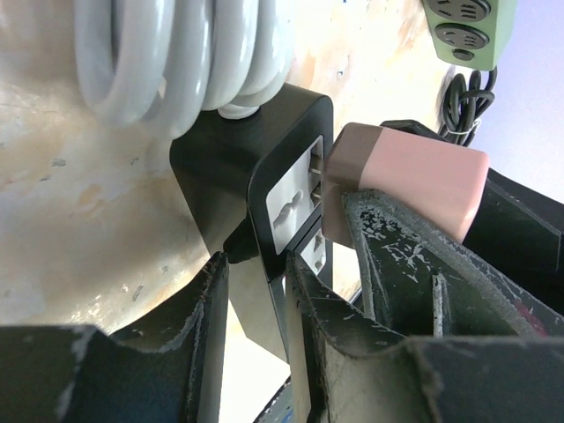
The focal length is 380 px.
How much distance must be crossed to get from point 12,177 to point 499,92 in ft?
2.101

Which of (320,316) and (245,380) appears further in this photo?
(245,380)

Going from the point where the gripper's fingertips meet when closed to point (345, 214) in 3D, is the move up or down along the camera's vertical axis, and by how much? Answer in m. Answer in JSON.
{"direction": "up", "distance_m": 0.018}

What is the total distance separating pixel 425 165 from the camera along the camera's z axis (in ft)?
0.373

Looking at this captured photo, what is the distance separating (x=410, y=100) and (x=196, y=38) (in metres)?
0.286

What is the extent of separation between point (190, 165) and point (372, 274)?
2.71 inches

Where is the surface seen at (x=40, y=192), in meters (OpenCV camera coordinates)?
(-0.058, -0.005, 0.087)

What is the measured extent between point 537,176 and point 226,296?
622 millimetres

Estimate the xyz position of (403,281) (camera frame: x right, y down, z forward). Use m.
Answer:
(0.038, 0.022, 0.124)

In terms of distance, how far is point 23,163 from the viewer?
0.264 ft

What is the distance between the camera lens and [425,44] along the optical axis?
0.966ft

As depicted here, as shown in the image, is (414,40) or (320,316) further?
(414,40)

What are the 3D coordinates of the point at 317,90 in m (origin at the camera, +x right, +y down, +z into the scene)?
(0.016, -0.057, 0.181)

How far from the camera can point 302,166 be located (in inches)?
4.97

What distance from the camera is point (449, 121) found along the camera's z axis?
444mm

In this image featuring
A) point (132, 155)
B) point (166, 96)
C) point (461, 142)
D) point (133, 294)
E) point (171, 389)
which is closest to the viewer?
point (171, 389)

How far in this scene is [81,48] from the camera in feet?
0.228

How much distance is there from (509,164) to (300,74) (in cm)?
56.1

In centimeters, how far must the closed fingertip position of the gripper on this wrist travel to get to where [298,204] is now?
3.1

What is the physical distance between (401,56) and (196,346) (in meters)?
0.252

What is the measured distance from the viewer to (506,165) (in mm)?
611

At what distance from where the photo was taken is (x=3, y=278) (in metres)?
0.087

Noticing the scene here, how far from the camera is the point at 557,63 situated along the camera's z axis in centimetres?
52.2

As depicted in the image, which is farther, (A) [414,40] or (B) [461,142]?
(B) [461,142]

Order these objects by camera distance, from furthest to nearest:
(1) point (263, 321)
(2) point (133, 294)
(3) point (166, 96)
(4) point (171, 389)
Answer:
(1) point (263, 321), (2) point (133, 294), (3) point (166, 96), (4) point (171, 389)

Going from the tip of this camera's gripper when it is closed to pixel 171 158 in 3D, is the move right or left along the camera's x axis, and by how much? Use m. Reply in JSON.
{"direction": "left", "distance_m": 0.024}

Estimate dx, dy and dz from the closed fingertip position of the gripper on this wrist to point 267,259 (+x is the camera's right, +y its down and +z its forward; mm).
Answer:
(5, -3, -19)
